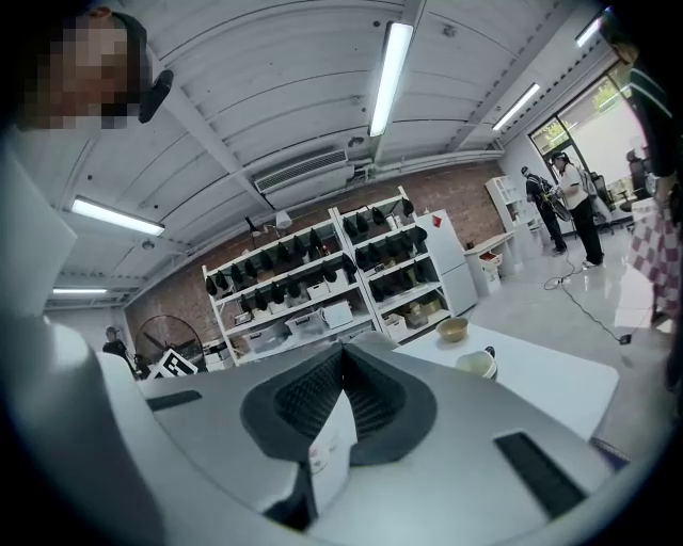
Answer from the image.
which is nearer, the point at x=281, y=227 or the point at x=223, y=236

the point at x=281, y=227

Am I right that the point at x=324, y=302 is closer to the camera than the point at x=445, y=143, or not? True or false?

true

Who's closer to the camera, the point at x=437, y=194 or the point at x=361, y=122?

the point at x=361, y=122

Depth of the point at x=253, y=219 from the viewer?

281 cm

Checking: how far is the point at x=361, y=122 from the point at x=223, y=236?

321 cm

